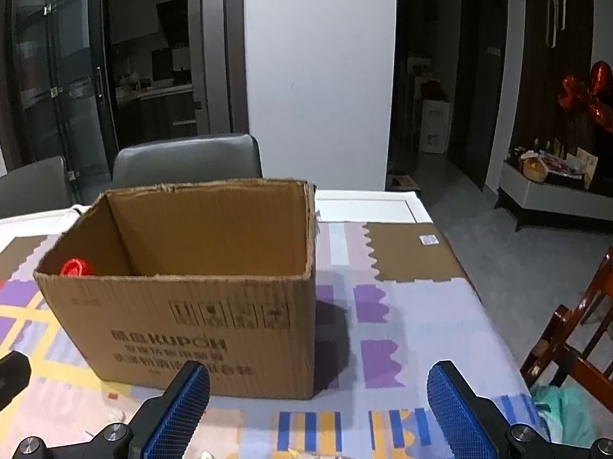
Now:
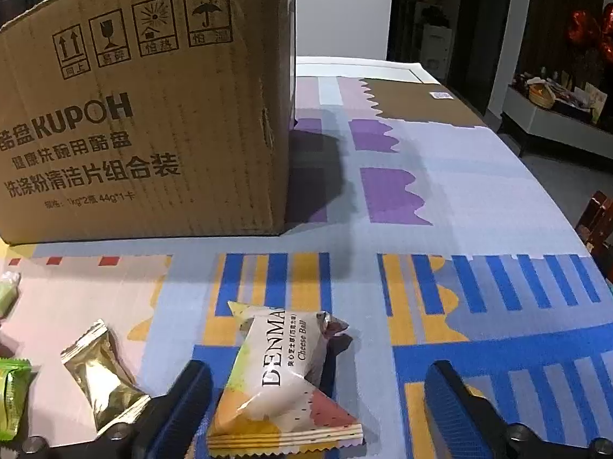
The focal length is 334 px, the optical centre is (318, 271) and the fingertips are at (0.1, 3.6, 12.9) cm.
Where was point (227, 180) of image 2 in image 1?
[281, 379]
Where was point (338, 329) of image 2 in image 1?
out of view
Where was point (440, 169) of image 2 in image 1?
[416, 335]
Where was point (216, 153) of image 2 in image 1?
[276, 369]
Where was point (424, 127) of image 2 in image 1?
[410, 289]
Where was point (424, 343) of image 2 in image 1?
out of view
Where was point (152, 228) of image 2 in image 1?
[228, 392]
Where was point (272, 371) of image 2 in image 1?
out of view
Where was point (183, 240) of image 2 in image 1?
[249, 400]
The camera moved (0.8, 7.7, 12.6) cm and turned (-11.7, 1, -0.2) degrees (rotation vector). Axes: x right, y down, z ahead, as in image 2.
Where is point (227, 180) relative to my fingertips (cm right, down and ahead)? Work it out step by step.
Match in image 1: (281, 379)
Lens distortion: too large to triangulate
Estimated depth ≈ 15.1 cm
Right of the camera ≈ -4.4 cm
Down from the camera ≈ -4.4 cm
From the fingertips = (right, down, depth) - fingertips = (-4.4, -4.4, 15.1) - (0.1, 3.6, 12.9) = (-4.5, -8.0, 2.2) cm
Between the fingers? no
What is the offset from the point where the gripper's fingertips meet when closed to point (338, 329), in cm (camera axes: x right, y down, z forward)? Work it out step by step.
Match in image 1: out of view, so can't triangulate
Estimated depth ≈ 13.4 cm
Right of the camera = (x - centre x) · depth / focal length = (338 - 318) · 13.4 / 334 = 0.8 cm
Down from the camera = (y - centre y) · depth / focal length = (329 - 271) · 13.4 / 334 = 2.3 cm
From the fingertips = (right, down, depth) - fingertips = (0.8, 2.3, 13.4) - (0.1, 3.6, 12.9) = (0.7, -1.3, 0.5) cm
Between the fingers? maybe
